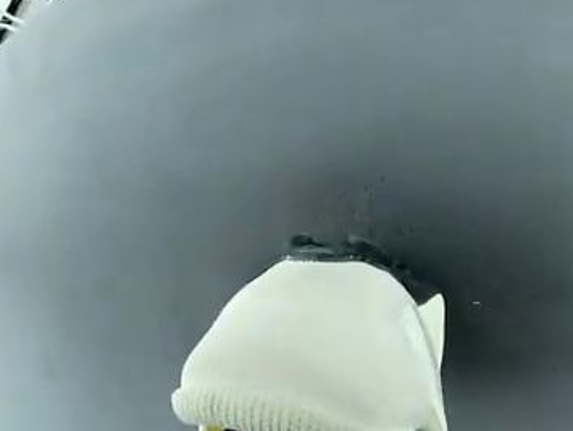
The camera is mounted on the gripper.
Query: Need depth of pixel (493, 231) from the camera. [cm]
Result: Close to 14.3 cm.
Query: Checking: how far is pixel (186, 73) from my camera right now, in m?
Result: 0.207 m.
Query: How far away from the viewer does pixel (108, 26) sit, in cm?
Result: 24.8 cm.
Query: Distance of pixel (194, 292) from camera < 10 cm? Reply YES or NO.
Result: NO
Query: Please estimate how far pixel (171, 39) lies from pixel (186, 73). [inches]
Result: approx 1.6 in
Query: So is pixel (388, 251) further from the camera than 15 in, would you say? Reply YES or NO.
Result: NO
